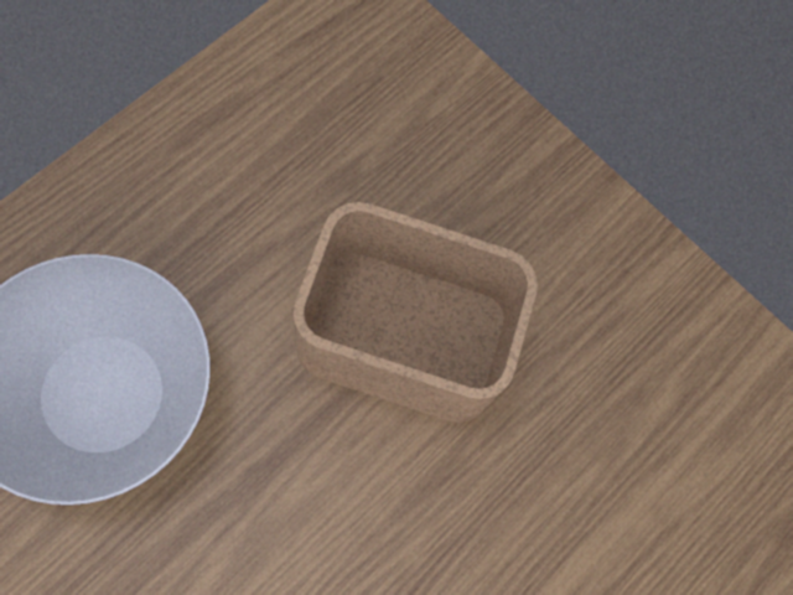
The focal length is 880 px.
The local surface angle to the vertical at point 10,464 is 31°.
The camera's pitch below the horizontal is 71°.
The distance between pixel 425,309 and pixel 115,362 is 151 mm.
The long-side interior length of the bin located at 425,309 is 90 mm.
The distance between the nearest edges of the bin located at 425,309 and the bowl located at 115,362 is 38 mm.
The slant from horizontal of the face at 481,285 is 90°.
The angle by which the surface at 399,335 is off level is 0°.
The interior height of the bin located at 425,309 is 53 mm.
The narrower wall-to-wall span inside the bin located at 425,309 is 62 mm.
